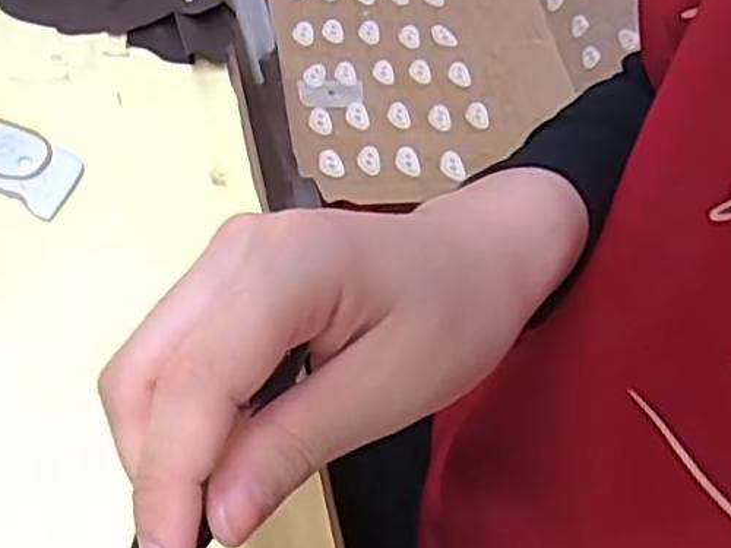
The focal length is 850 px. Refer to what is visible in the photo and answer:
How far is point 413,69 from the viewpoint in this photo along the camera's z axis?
71.0cm

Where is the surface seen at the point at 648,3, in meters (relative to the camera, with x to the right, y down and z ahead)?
(0.118, -0.119, 0.393)

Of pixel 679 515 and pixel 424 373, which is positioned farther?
pixel 679 515

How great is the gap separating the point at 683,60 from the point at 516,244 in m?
0.091

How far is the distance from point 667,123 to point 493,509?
0.507 feet

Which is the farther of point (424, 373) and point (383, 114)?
point (383, 114)

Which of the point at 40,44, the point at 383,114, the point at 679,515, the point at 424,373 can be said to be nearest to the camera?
the point at 424,373

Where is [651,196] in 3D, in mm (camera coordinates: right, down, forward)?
(87, -26, 295)

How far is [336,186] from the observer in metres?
0.641

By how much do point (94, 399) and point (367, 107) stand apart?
41.2cm

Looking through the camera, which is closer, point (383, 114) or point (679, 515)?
point (679, 515)

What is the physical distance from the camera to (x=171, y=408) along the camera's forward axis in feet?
0.579

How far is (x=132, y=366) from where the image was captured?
0.658ft

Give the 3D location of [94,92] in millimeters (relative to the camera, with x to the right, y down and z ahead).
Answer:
(-128, -86, 379)

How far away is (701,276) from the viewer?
0.927 ft

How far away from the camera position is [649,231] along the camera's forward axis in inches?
11.62

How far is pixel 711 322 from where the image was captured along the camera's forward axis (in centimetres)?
27.8

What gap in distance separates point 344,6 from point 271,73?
8.5cm

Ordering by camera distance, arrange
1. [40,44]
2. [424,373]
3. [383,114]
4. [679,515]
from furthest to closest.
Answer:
[383,114], [40,44], [679,515], [424,373]

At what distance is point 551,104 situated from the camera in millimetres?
710

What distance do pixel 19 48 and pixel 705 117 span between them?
292 millimetres

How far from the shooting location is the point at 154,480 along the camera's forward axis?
0.568 ft
